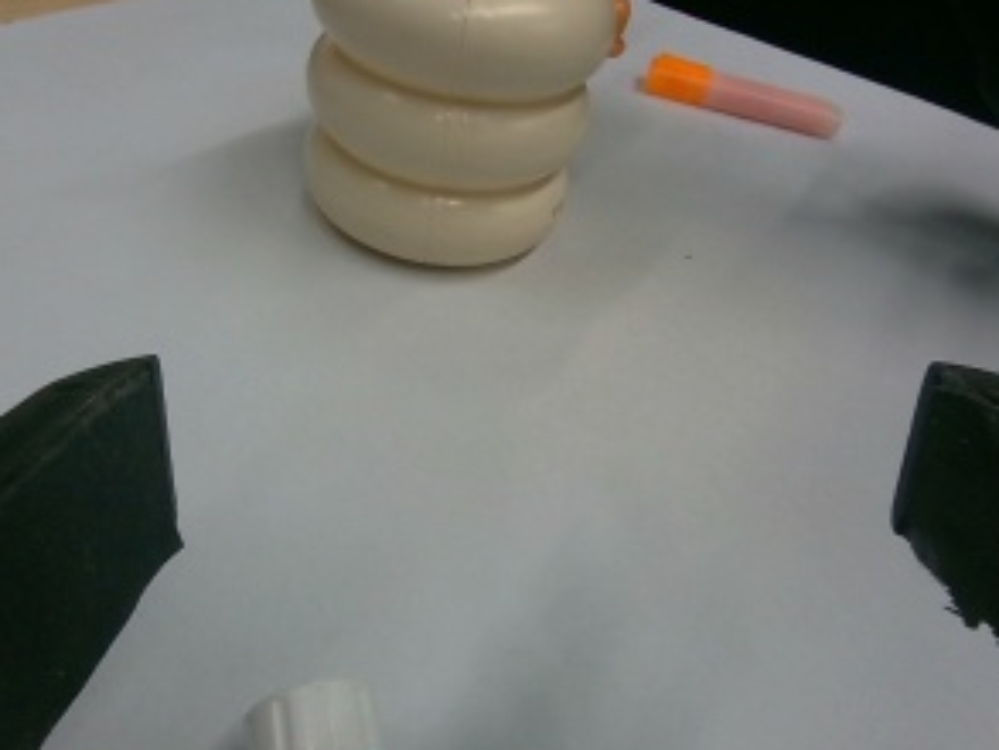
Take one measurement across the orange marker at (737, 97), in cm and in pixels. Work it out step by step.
Real size ≈ 11.8 cm
Endpoints: (646, 69), (838, 128)
Apparent size = √((838 − 646)² + (128 − 69)²) = 201 px
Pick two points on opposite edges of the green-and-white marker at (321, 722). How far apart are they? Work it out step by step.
Real size ≈ 2.3 cm
Endpoints: (247, 722), (373, 722)
Apparent size = 373 − 247 = 126 px
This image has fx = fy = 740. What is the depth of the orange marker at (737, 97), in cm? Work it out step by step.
Depth = focal length × real size ÷ apparent size = 740 × 11.8 ÷ 201 = 43.4 cm
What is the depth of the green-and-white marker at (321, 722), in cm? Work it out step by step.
Depth = focal length × real size ÷ apparent size = 740 × 2.3 ÷ 126 = 13.5 cm
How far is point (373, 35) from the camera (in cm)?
22.1
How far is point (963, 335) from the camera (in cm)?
30.6
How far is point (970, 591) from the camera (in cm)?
7.6
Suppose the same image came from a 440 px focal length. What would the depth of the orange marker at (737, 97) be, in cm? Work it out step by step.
Depth = focal length × real size ÷ apparent size = 440 × 11.8 ÷ 201 = 25.8 cm
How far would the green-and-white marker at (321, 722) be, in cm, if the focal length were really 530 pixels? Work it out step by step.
Depth = focal length × real size ÷ apparent size = 530 × 2.3 ÷ 126 = 9.7 cm
